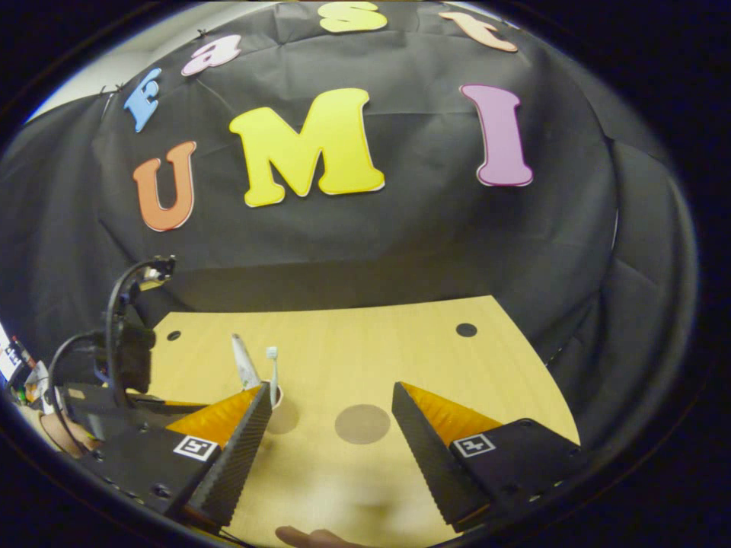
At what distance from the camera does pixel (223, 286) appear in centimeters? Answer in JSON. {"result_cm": 62.6}
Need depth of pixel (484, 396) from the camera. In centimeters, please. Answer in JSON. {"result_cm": 35.3}
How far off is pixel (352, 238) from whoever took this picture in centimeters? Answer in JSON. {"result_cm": 58.2}
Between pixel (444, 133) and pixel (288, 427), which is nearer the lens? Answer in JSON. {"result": "pixel (288, 427)"}
